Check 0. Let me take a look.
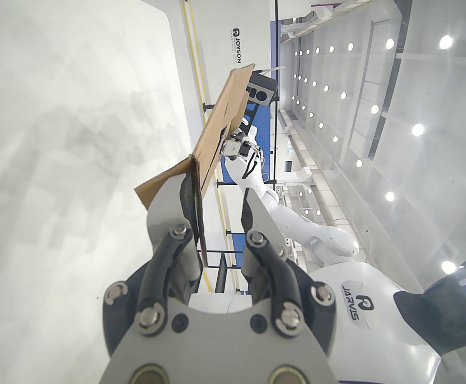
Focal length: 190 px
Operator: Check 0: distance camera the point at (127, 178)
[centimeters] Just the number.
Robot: 34.2
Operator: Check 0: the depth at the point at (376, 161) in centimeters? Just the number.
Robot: 402.6
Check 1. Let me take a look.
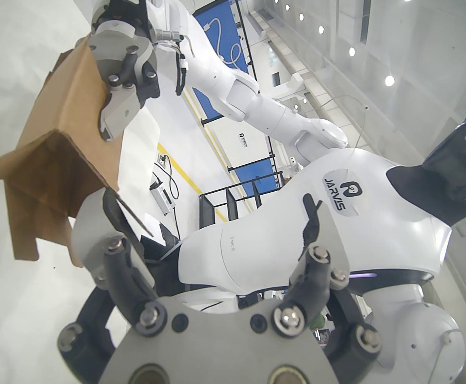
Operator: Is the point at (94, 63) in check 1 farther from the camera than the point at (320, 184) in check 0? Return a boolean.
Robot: false
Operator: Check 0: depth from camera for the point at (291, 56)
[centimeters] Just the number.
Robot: 602.3
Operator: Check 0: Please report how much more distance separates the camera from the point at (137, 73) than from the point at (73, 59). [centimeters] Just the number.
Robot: 15.0
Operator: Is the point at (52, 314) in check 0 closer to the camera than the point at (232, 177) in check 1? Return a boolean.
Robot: true
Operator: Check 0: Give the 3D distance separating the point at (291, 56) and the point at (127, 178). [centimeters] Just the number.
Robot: 751.3
